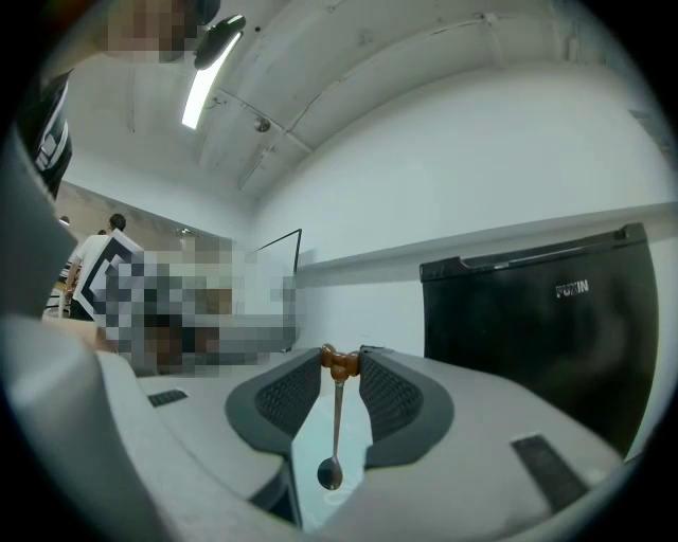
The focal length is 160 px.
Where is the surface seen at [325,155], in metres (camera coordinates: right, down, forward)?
(-0.159, -1.239, 1.520)

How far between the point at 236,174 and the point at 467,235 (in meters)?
3.38

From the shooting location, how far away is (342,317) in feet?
3.57

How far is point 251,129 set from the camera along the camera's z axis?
1565 millimetres

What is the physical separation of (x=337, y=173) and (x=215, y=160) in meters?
2.40

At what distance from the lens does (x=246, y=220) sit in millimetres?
2584

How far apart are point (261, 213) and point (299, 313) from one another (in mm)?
1912

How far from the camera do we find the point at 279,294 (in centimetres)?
112.7

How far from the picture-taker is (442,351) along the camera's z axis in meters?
0.18

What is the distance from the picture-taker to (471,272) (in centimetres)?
17.8

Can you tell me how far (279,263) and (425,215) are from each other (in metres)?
1.07

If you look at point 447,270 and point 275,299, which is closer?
point 447,270

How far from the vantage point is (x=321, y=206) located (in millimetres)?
1307

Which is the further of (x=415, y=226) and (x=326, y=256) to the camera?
(x=326, y=256)

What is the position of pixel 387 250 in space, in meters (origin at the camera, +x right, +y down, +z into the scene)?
(0.254, -0.102, 0.847)

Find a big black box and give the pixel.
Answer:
[530,329]

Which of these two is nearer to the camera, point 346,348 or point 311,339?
point 346,348

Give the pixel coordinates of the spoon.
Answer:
[336, 423]

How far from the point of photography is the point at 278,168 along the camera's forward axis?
81.61 inches
